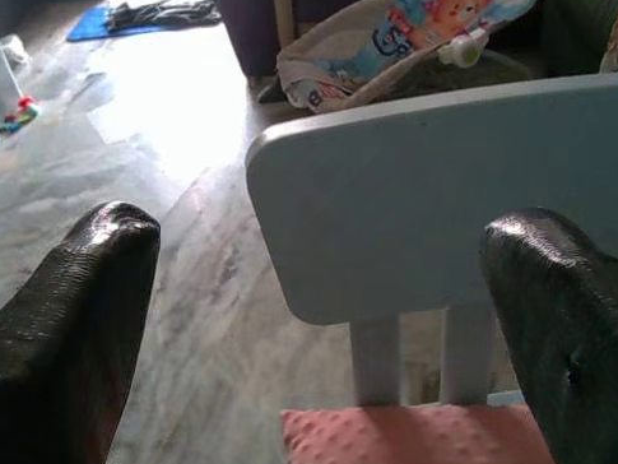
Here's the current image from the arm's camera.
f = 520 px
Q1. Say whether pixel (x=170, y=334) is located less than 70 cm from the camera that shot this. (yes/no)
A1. no

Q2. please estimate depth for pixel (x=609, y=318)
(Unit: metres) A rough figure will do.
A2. The depth is 0.07 m.

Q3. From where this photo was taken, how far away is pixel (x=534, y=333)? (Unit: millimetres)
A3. Approximately 84 mm.

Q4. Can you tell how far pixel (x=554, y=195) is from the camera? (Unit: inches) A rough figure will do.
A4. I'd say 17 in.

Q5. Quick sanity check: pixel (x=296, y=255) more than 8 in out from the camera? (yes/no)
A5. yes

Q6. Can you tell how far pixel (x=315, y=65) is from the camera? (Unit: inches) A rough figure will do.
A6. Maybe 56 in.

